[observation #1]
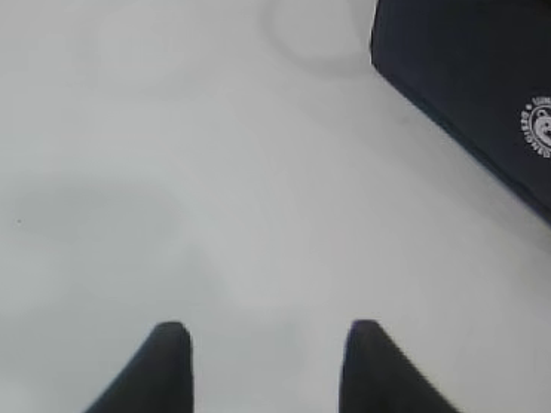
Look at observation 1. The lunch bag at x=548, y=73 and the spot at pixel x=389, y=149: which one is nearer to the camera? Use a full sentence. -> Between the spot at pixel x=389, y=149 and the lunch bag at x=548, y=73, the nearer to the camera turns out to be the lunch bag at x=548, y=73.
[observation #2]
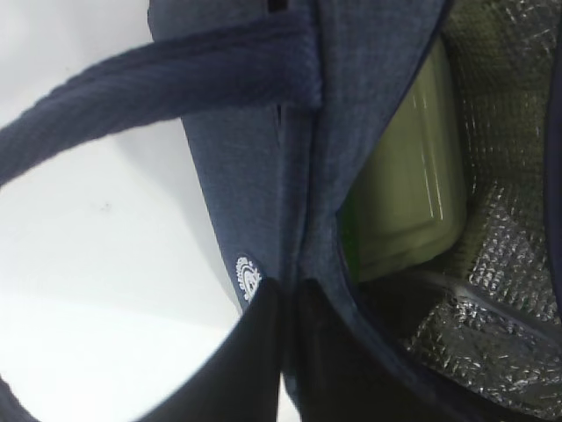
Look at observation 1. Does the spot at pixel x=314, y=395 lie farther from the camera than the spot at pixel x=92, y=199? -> No.
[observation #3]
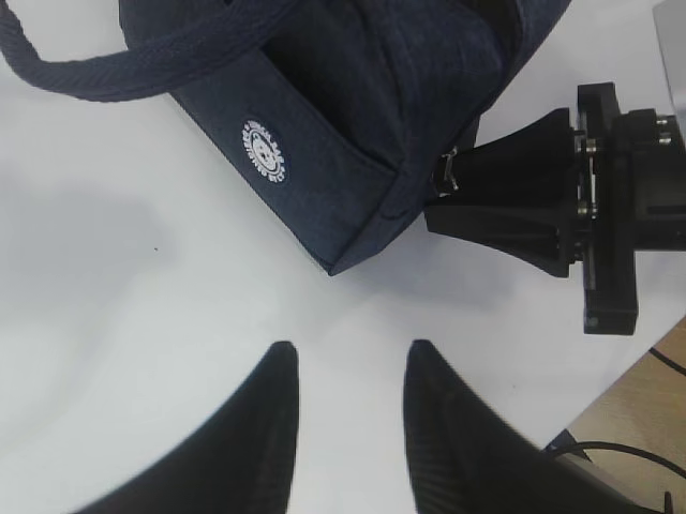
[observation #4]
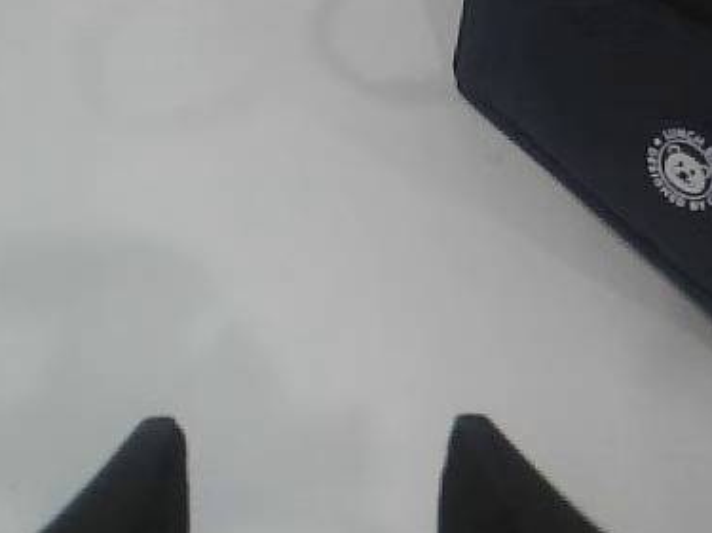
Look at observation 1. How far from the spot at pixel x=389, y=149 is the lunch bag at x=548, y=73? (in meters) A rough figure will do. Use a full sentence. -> The distance separating the lunch bag at x=548, y=73 and the spot at pixel x=389, y=149 is roughly 0.12 m.
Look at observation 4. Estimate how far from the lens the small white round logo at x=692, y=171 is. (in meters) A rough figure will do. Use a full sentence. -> The small white round logo at x=692, y=171 appears at a camera distance of 0.36 m.
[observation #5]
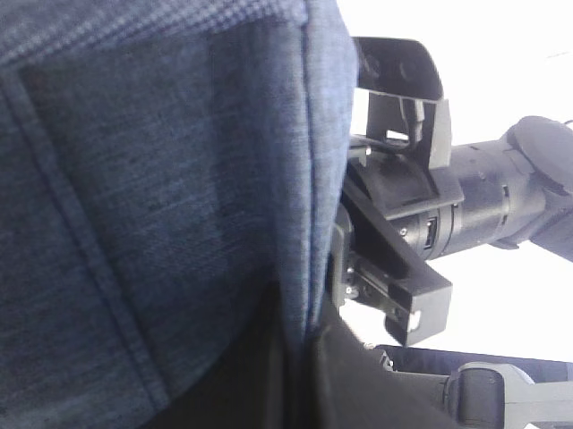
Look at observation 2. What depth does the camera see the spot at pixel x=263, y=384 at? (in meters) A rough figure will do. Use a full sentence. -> The estimated depth of the spot at pixel x=263, y=384 from the camera is 0.07 m.
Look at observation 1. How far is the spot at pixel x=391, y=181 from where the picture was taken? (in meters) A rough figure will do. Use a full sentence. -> The spot at pixel x=391, y=181 lies at roughly 0.43 m from the camera.
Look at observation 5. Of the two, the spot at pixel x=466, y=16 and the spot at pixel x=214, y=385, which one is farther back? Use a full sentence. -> Looking at the spot at pixel x=466, y=16 and the spot at pixel x=214, y=385, the one further back is the spot at pixel x=466, y=16.
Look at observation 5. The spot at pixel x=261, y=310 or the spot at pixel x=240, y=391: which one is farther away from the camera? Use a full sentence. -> In terms of distance to the camera, between the spot at pixel x=261, y=310 and the spot at pixel x=240, y=391 the larger belongs to the spot at pixel x=261, y=310.
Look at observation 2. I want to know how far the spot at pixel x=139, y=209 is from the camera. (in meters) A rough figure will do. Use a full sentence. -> The spot at pixel x=139, y=209 is at a depth of 0.27 m.
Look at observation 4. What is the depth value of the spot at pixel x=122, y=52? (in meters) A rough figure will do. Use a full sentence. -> The distance between the lens and the spot at pixel x=122, y=52 is 0.52 m.
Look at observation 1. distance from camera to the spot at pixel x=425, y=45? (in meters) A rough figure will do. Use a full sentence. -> Relative to the camera, the spot at pixel x=425, y=45 sits at a depth of 0.42 m.
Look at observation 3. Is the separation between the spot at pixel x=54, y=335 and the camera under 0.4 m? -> Yes.
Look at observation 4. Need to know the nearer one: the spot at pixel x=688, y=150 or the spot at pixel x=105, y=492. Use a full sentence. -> The spot at pixel x=688, y=150 and the spot at pixel x=105, y=492 differ in depth, and the closer of them is the spot at pixel x=105, y=492.
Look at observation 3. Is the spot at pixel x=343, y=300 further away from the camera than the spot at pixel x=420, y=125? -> Yes.
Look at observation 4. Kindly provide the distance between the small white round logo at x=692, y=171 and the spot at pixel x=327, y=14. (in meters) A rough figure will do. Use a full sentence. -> The distance of the small white round logo at x=692, y=171 from the spot at pixel x=327, y=14 is about 0.24 m.
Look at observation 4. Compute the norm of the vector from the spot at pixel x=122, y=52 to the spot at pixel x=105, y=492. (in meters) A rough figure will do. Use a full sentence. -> The real-world distance between the spot at pixel x=122, y=52 and the spot at pixel x=105, y=492 is approximately 0.47 m.
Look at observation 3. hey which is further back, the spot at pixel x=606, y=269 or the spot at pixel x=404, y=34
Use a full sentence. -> Between the spot at pixel x=404, y=34 and the spot at pixel x=606, y=269, the one that lies farther from the camera is the spot at pixel x=606, y=269.
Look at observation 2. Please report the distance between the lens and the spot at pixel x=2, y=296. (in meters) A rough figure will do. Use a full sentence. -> Along the camera's viewing axis, the spot at pixel x=2, y=296 is 0.25 m out.
